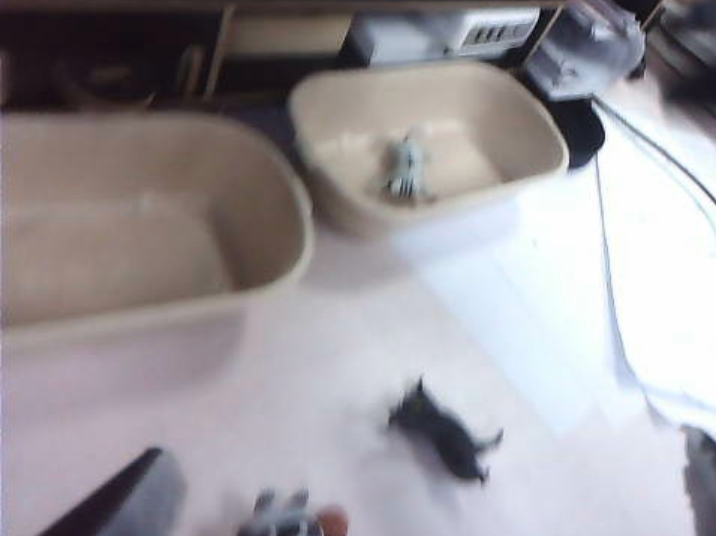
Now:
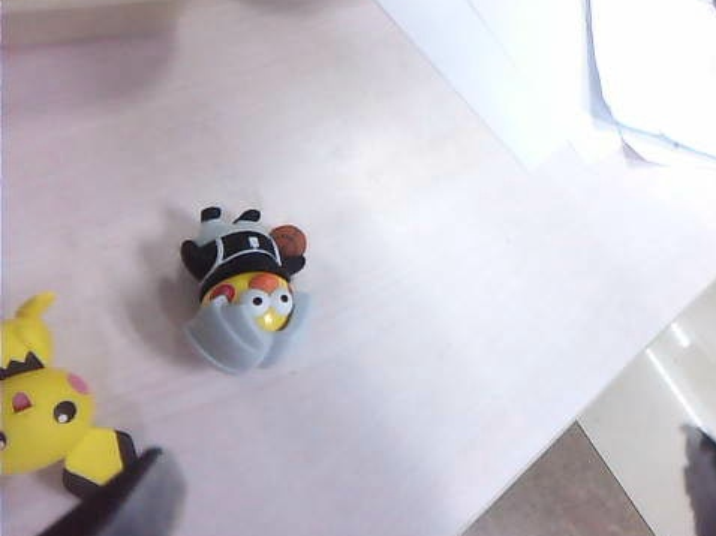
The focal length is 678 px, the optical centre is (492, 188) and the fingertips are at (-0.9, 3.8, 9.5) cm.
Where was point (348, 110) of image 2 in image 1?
[392, 385]
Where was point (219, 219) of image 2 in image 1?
[272, 502]
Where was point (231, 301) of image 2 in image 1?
out of view
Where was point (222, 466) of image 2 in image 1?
out of view
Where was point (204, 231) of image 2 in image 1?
[259, 515]
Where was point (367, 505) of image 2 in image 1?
out of view
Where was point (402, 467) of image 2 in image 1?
out of view
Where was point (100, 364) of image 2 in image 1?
out of view
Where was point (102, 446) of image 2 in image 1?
out of view
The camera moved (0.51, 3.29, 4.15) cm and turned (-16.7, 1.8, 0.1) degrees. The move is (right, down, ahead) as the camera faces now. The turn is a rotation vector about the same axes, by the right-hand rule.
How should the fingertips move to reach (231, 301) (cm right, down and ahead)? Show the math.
Same point in image 1: out of view, so can't triangulate
Depth by eye: about 22.8 cm
Right of the camera = (x - centre x) * depth / focal length = (231 - 492) * 22.8 / 678 = -8.8 cm
Down from the camera = (y - centre y) * depth / focal length = (301 - 188) * 22.8 / 678 = 3.8 cm
From the fingertips = (right, down, depth) - fingertips = (-8.8, 3.8, 22.8) - (-0.9, 3.8, 9.5) = (-7.9, 0.0, 13.3) cm
Between the fingers? no
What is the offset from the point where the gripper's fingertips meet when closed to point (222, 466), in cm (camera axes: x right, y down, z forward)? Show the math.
Same point in image 1: out of view, so can't triangulate
Depth by eye: about 23.4 cm
Right of the camera: about -9.2 cm
Down from the camera: about 9.5 cm
From the fingertips = (right, down, depth) - fingertips = (-9.2, 9.5, 23.4) - (-0.9, 3.8, 9.5) = (-8.3, 5.7, 13.9) cm
Between the fingers? no
